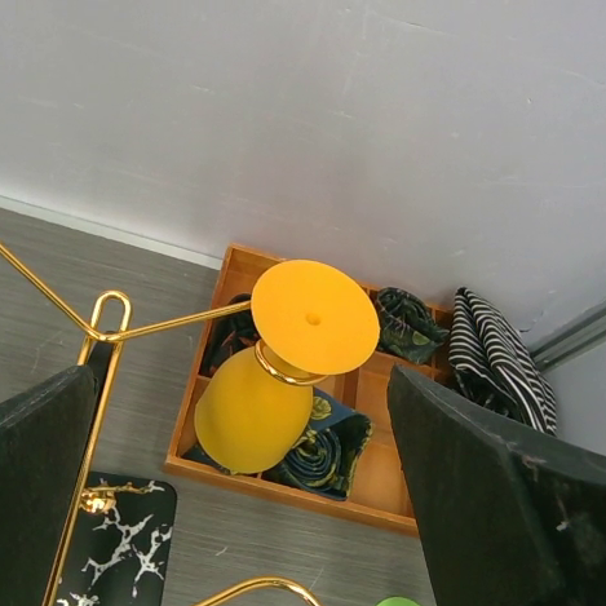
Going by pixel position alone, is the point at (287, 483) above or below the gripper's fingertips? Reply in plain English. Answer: In the photo, the point at (287, 483) is below the gripper's fingertips.
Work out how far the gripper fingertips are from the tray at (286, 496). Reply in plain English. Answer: Distance is 14.0 inches.
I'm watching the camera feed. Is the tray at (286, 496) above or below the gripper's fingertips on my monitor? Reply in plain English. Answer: In the picture, the tray at (286, 496) is below the gripper's fingertips.
